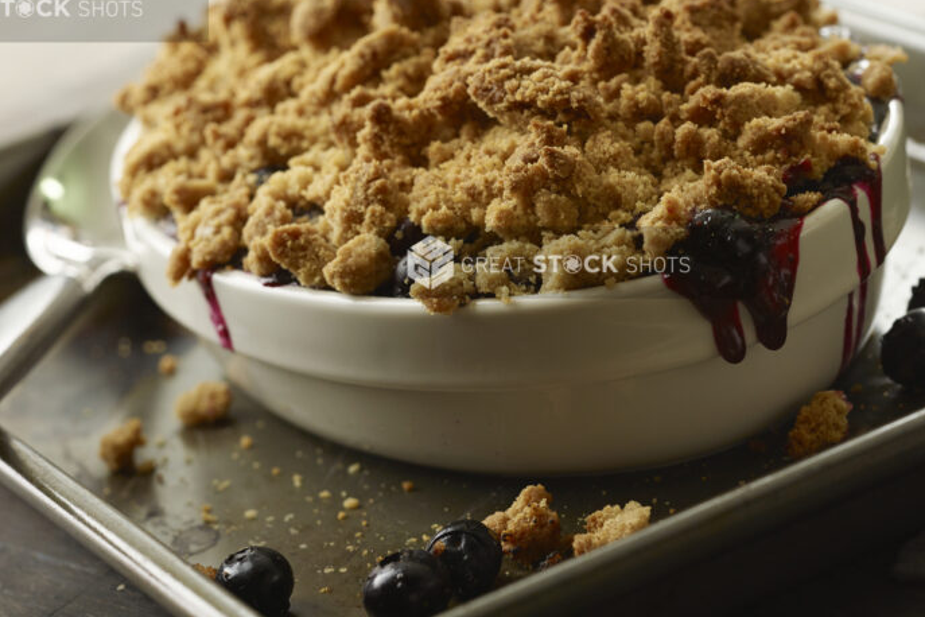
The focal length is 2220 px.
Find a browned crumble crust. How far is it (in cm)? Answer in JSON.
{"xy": [485, 109], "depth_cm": 51.4}
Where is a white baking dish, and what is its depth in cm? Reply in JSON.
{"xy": [537, 354], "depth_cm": 48.2}
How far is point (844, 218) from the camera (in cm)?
49.6
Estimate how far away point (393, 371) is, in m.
0.494
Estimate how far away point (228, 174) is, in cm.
54.7
